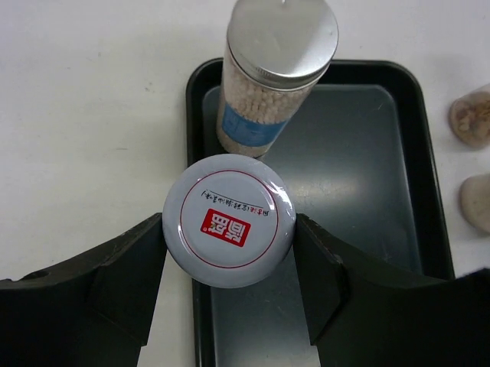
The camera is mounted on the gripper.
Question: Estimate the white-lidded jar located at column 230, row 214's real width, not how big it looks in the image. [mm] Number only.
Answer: 60

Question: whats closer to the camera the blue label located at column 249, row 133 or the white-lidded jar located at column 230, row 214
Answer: white-lidded jar

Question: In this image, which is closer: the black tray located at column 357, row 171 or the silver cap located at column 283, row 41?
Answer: silver cap

